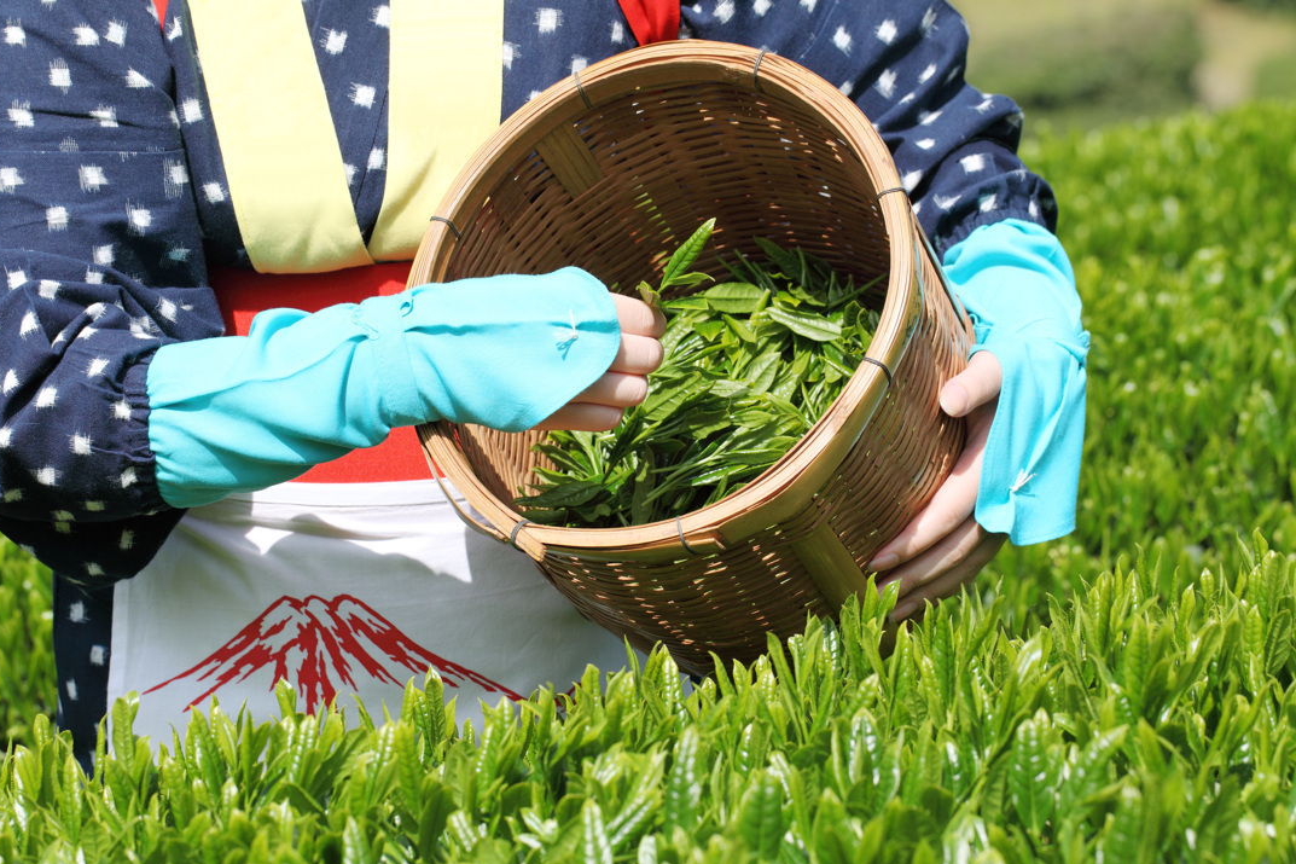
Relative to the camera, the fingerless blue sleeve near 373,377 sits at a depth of 0.866 meters.
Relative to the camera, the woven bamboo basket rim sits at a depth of 0.837 meters.
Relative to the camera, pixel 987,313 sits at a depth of 0.996 meters.
